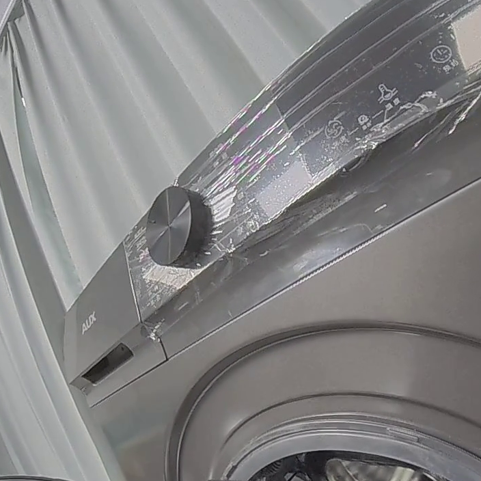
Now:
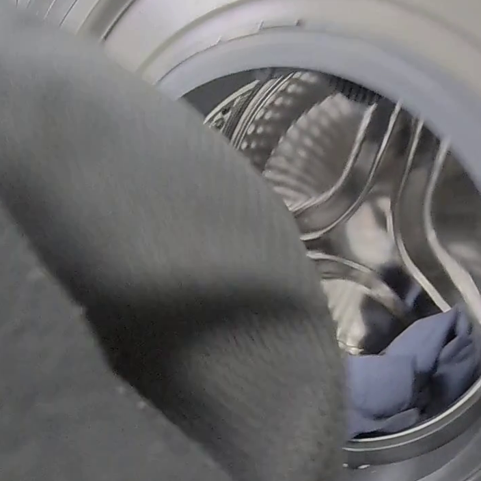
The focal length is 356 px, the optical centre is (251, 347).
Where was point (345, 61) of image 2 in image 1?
[449, 468]
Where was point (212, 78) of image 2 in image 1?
[343, 448]
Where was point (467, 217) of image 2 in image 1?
out of view
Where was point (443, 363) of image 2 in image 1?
out of view
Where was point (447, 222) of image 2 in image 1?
out of view
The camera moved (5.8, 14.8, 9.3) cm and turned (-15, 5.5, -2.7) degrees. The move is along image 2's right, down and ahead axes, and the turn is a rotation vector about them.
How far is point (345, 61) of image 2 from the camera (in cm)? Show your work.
Match in image 1: (449, 468)
Lens distortion: too large to triangulate
Depth: about 12.5 cm
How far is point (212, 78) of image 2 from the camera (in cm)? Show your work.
Match in image 1: (343, 448)
Lens distortion: too large to triangulate
Depth: about 15.8 cm
